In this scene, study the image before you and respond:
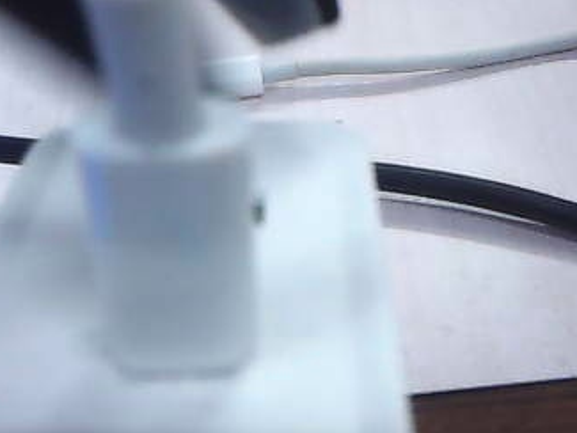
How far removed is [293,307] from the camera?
67 mm

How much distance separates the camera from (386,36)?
0.253 metres

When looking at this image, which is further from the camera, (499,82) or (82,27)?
(499,82)

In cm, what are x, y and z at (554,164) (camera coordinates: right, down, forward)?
(7.0, -1.4, 21.2)

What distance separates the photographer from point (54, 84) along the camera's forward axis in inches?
9.74

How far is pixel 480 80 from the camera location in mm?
236

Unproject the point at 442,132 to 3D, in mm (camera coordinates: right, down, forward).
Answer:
(43, -23, 223)

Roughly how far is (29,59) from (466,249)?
0.496 ft

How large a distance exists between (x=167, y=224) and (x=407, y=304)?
0.440 ft

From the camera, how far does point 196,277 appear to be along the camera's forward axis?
0.062 m

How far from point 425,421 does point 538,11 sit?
16.6cm

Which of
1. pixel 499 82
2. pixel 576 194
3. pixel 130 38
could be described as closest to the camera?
pixel 130 38

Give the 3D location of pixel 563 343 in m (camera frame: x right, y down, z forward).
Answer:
(0.060, 0.027, 0.178)

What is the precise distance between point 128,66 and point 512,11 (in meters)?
0.224

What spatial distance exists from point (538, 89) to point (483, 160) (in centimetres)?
3.4

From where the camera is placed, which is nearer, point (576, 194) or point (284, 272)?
point (284, 272)

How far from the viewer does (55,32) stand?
6.2 centimetres

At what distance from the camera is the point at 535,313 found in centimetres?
18.3

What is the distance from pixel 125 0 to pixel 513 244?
159mm

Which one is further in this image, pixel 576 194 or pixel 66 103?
pixel 66 103

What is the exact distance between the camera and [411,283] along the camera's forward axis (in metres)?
0.191

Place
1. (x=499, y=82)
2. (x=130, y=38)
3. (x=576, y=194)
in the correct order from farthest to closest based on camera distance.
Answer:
(x=499, y=82)
(x=576, y=194)
(x=130, y=38)

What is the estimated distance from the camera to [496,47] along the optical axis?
0.806 ft
